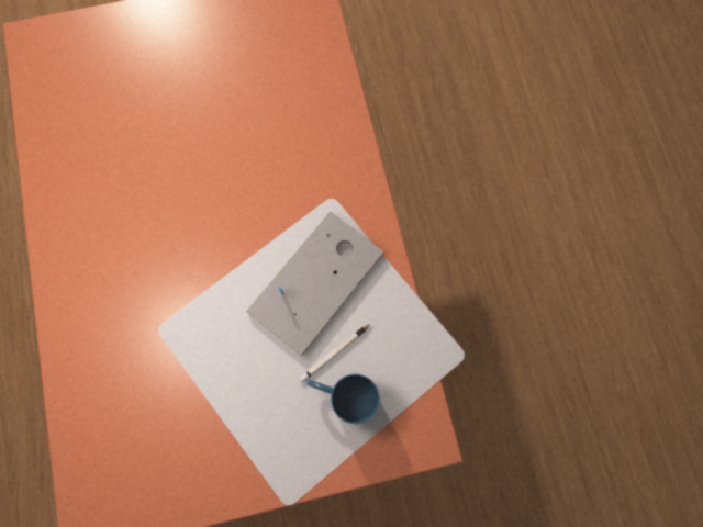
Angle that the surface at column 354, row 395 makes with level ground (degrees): 0
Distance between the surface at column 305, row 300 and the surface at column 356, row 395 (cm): 17
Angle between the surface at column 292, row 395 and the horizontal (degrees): 0
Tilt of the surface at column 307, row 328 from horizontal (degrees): 0
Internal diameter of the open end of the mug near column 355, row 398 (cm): 7
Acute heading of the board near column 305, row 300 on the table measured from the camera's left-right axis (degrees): 52
